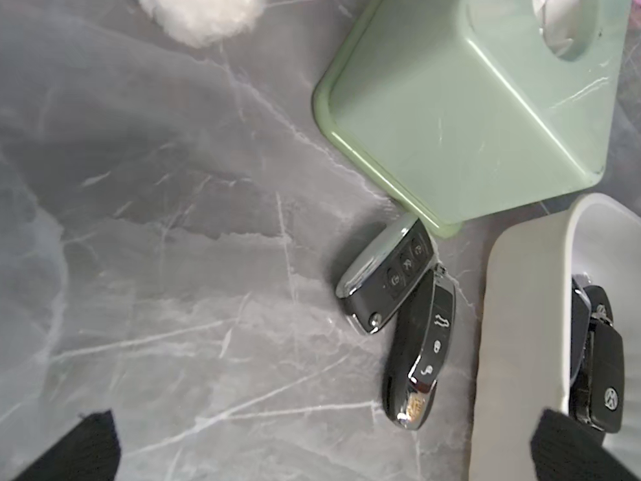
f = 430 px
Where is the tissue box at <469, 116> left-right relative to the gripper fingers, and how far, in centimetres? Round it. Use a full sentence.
The arm's lateral step to align the jaws with the tissue box at <469, 116> is 6 centimetres right.

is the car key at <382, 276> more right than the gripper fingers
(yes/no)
Yes.

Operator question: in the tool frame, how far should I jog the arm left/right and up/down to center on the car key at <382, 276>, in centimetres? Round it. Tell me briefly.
It's 2 centimetres right and 5 centimetres down.

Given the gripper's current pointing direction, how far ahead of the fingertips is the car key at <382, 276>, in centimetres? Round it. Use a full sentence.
The approach-axis offset between the TCP and the car key at <382, 276> is 12 centimetres.

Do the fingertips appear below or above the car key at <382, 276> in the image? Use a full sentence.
In the image, the fingertips are below the car key at <382, 276>.

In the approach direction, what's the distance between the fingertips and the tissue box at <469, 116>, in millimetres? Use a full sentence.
Only counting the approach direction, the tissue box at <469, 116> is forward of the fingertip plane by 125 millimetres.

